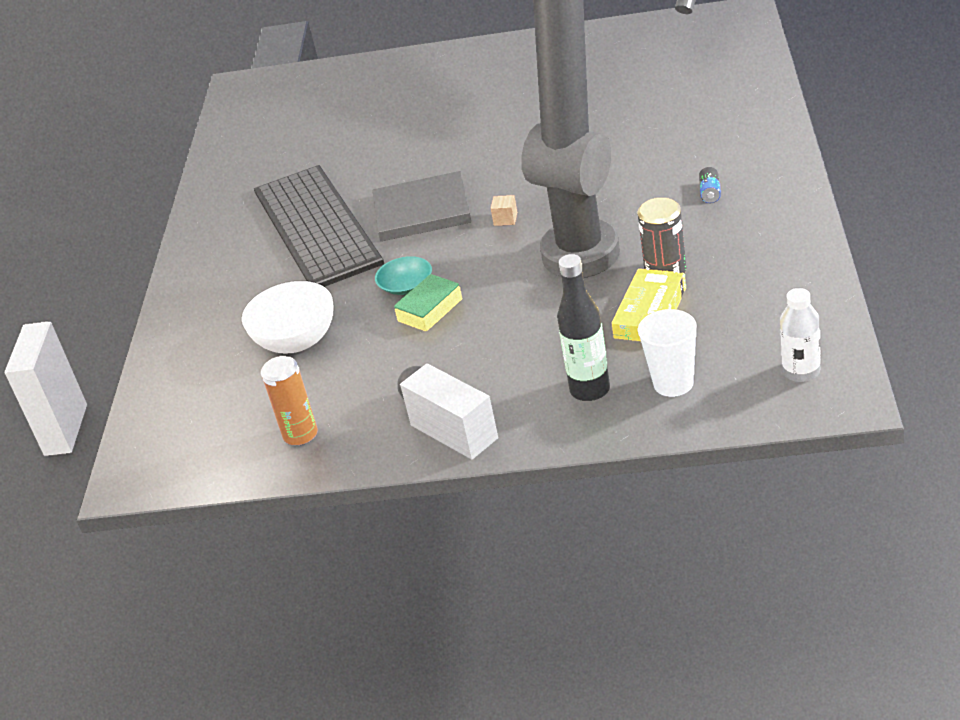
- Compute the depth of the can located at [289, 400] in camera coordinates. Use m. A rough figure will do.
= 2.2
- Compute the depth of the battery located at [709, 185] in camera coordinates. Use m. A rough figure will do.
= 2.5
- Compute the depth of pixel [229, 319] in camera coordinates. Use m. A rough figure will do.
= 2.5
